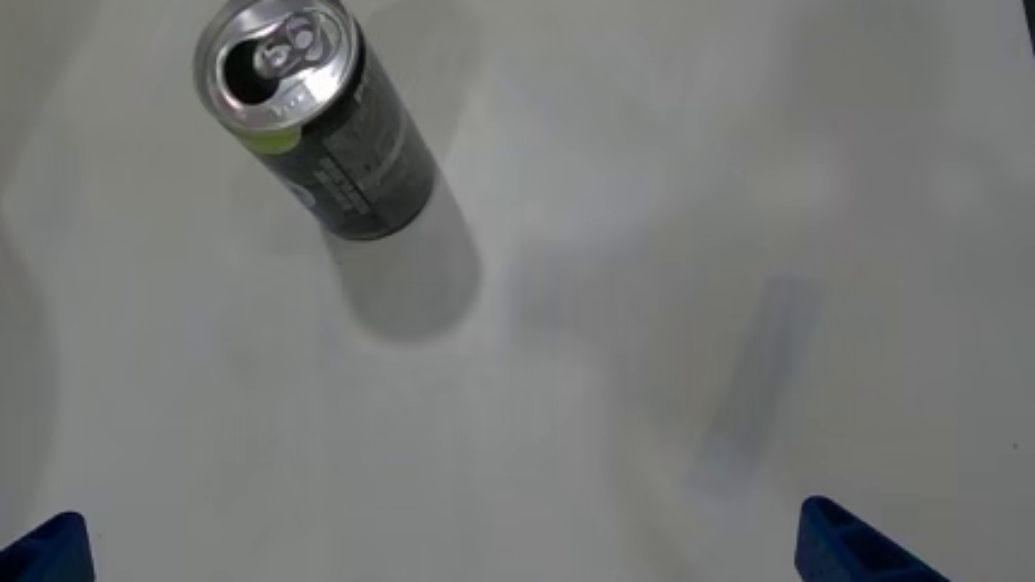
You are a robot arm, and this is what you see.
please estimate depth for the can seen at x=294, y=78 0.281 m, roughly.
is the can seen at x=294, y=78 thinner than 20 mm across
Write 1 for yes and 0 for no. 0
